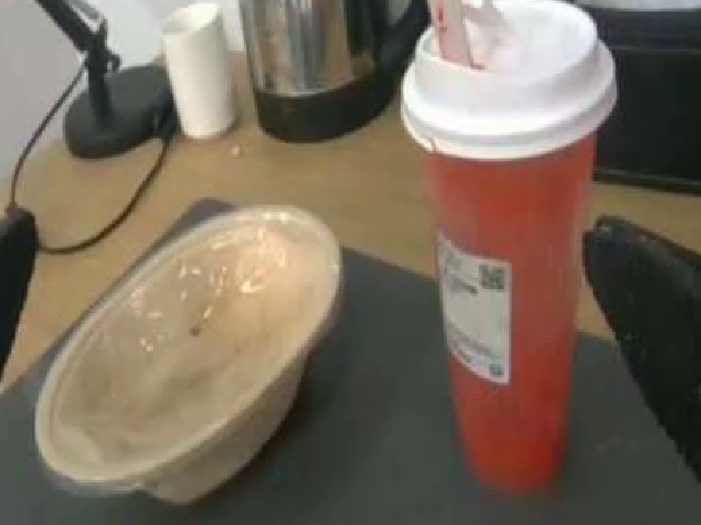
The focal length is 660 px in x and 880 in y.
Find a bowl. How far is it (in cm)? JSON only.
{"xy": [173, 381], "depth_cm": 44.8}
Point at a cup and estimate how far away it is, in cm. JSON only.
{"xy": [507, 128], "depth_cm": 25.6}
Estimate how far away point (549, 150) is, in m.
0.26
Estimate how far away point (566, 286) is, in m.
0.30
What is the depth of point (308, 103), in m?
0.66
